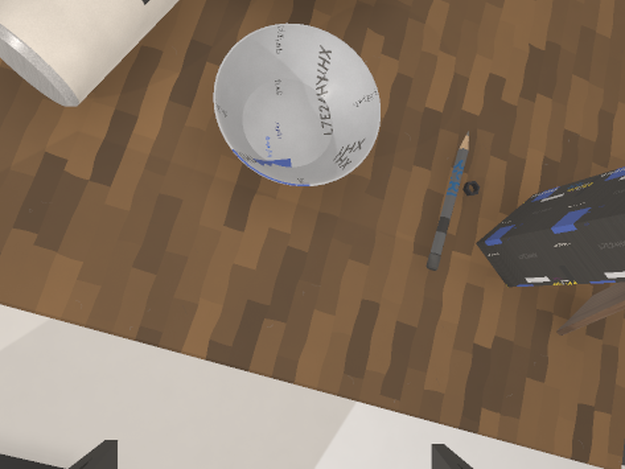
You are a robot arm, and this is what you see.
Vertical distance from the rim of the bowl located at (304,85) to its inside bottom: 1.3 in
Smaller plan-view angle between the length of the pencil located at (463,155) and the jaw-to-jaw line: 72°
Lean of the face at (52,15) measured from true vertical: 75°
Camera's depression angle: 73°
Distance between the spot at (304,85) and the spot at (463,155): 4.9 in
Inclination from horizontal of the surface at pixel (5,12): 14°
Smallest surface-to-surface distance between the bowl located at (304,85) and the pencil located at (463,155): 3.1 in
